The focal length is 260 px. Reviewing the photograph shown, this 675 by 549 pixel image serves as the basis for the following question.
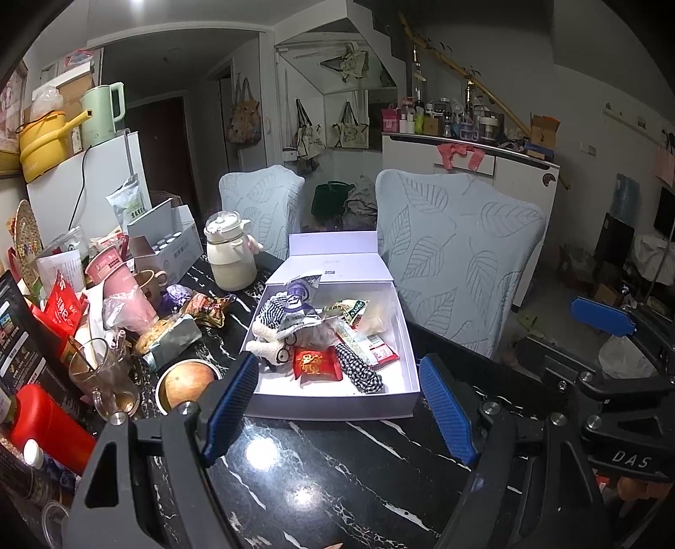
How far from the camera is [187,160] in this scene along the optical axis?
9.629ft

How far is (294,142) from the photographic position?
1854 millimetres

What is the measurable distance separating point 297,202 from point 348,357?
0.390 metres

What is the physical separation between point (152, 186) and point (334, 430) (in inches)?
151.55

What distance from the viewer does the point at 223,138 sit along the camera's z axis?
2.511 meters

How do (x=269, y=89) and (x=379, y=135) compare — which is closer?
(x=269, y=89)

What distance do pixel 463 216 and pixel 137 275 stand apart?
2.574ft

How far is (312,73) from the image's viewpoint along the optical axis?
166.7cm

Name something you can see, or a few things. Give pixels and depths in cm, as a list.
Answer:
- open white box [337, 405]: 26.7 cm
- red packet [314, 362]: 32.9 cm
- black marbled bench [320, 472]: 23.2 cm

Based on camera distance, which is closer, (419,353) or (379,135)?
(419,353)

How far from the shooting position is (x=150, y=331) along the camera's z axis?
0.347 meters

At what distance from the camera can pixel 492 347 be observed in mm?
535

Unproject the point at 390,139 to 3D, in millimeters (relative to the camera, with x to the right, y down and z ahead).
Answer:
(360, -982, 1514)

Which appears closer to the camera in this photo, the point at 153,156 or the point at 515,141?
the point at 515,141

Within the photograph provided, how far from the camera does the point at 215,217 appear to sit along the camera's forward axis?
464 mm

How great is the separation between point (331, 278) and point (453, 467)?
348 millimetres

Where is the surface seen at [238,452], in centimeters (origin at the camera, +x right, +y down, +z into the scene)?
(-11.8, 20.0, 24.8)

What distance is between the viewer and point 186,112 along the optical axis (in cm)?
254.5
